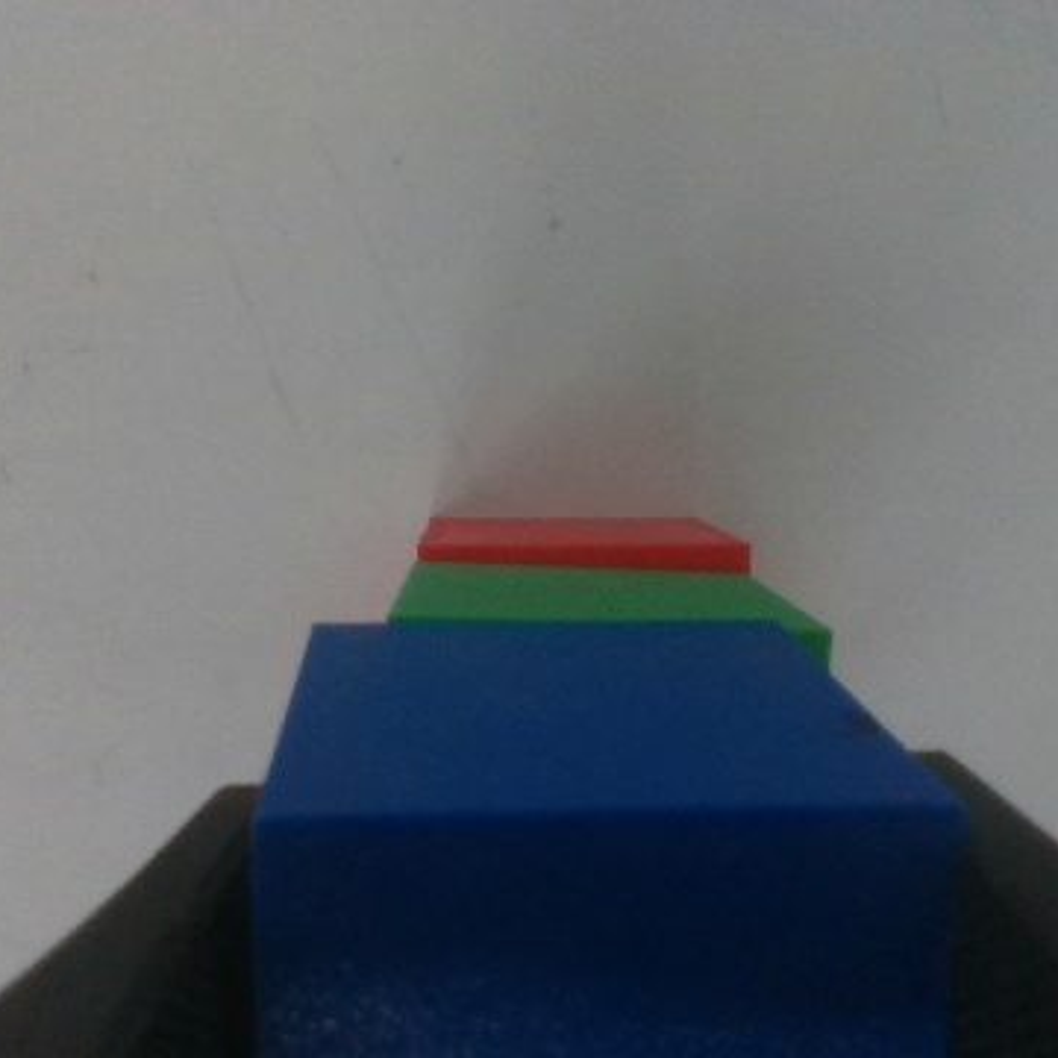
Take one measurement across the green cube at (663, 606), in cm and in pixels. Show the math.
Physical span ≈ 6.3 cm
Edge pixels: (406, 582), (819, 622)
Span in pixels = √((819 - 406)² + (622 - 582)²) = 415 px
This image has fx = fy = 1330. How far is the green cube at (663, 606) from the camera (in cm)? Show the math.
Distance from the camera = focal length · physical span / span in pixels = 1330 · 6.3 / 415 = 20.2 cm
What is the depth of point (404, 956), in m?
0.103
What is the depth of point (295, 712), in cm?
12.9
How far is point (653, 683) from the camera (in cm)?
14.3
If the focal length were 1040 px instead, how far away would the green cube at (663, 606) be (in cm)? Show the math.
Distance from the camera = focal length · physical span / span in pixels = 1040 · 6.3 / 415 = 15.8 cm
